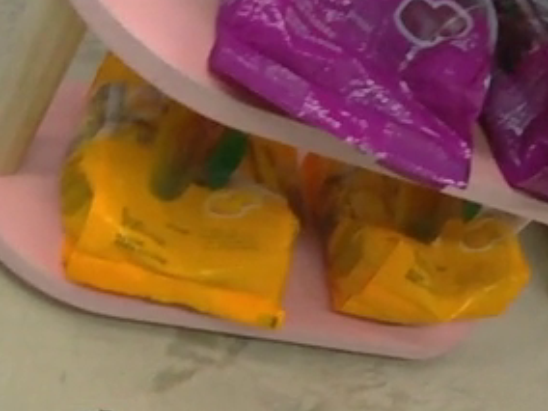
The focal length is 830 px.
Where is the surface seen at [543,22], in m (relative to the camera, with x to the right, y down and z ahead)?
(0.154, -0.104, 0.467)

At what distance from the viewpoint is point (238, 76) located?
360mm

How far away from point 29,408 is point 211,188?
164mm

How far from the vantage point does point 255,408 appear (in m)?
0.523

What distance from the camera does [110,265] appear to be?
466 mm

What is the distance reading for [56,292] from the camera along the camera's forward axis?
0.483m

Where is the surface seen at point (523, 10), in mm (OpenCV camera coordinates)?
(144, -111, 471)

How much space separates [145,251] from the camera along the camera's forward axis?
1.535ft

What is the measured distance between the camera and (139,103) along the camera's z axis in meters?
0.507

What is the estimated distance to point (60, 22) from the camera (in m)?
0.427

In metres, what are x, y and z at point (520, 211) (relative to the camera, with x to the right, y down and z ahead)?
(0.144, 0.003, 0.473)

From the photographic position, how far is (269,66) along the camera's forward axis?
0.363 m

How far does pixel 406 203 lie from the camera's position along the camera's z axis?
0.576 metres

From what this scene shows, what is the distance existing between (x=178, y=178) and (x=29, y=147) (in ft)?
0.273
